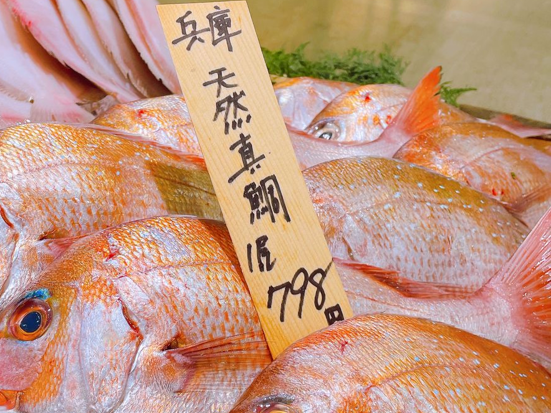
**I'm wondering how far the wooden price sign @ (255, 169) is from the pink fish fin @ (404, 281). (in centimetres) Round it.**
13

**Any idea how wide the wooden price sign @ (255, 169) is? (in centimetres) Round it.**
6

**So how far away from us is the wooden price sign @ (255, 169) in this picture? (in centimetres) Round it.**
70

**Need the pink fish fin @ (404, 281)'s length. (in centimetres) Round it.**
10

